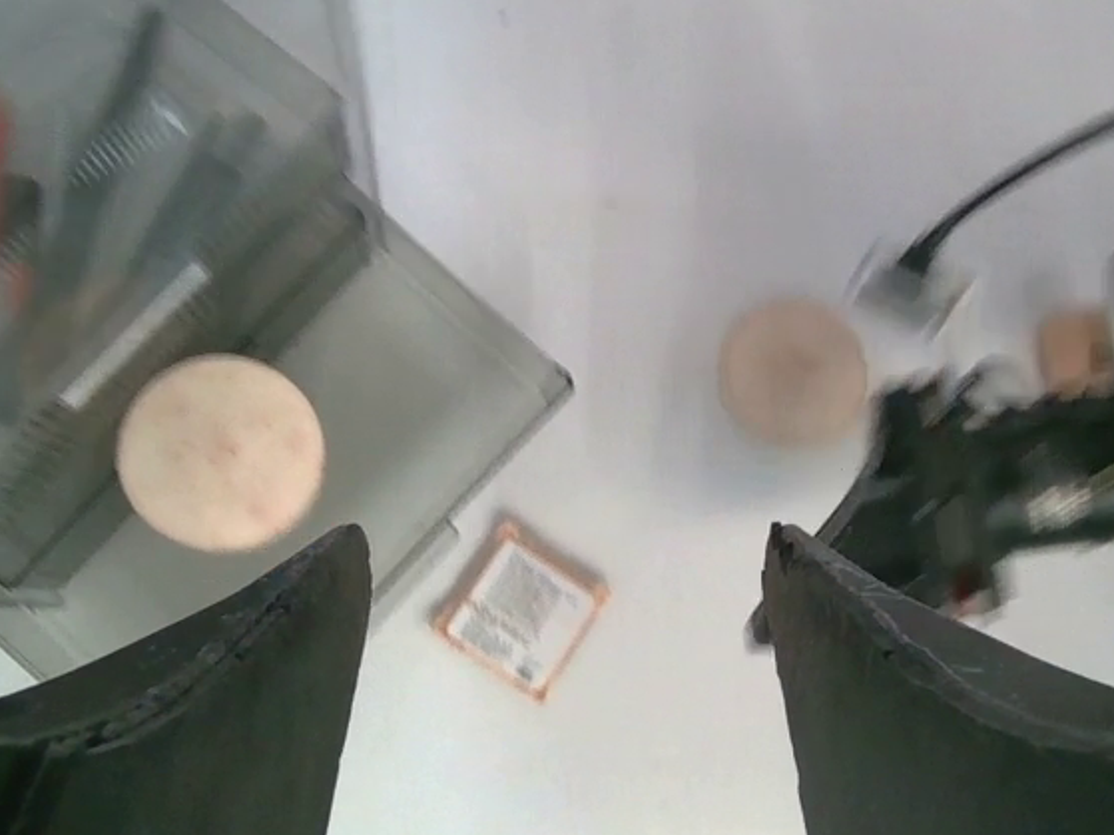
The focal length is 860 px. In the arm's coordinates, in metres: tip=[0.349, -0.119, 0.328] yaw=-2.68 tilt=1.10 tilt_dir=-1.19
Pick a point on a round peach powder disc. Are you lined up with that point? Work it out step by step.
Round peach powder disc: pixel (220, 437)
Where the gripper would land if it went straight down: (487, 599)
Gap right in the picture: about -0.124 m
Gap up in the picture: about 0.071 m
Picture right, in the arm's axes = (cos(yaw), sin(yaw)) = (cos(-2.68), sin(-2.68)) = (-0.895, -0.445)
Picture up, in the arm's axes = (-sin(yaw), cos(yaw)) = (0.445, -0.895)
Move = gap right * picture right + gap up * picture up = -0.124 * (-0.895, -0.445) + 0.071 * (0.445, -0.895) = (0.143, -0.008) m
Target = tip + move = (0.349, -0.119) + (0.143, -0.008) = (0.492, -0.127) m
Distance to move = sqrt(0.143^2 + (-0.008)^2) = 0.143 m
Lined up (within 0.02 m)? 0.143 >= 0.02, so no
